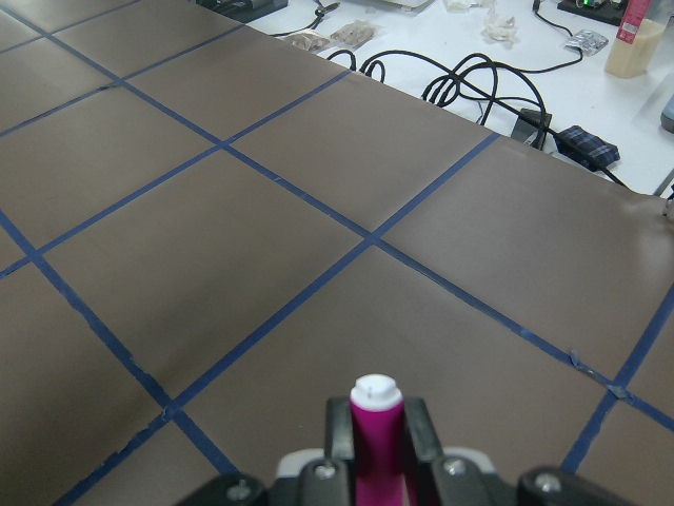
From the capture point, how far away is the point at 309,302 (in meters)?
0.44

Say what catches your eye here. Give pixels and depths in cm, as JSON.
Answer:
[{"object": "pink pen", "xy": [376, 423], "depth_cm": 14.2}]

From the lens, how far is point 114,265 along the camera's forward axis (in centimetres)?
48.0

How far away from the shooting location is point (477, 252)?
0.48 m

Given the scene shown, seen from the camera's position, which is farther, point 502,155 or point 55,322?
point 502,155

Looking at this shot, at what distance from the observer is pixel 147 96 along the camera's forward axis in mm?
683

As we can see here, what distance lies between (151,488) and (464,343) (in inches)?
10.33

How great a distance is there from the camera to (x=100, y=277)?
1.538 feet

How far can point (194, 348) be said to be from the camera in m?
0.41

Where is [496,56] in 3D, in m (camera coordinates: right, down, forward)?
(0.288, -0.359, 0.895)

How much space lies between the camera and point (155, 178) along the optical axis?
56.5cm

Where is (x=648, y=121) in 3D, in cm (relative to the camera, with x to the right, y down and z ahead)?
(47.1, -20.0, 74.4)

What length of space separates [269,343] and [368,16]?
0.88m

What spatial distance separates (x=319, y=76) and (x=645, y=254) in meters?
0.48

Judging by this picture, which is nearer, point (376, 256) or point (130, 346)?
point (130, 346)

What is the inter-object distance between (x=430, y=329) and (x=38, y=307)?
13.99 inches

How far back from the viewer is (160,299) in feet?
1.48

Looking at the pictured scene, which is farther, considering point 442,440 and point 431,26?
point 431,26
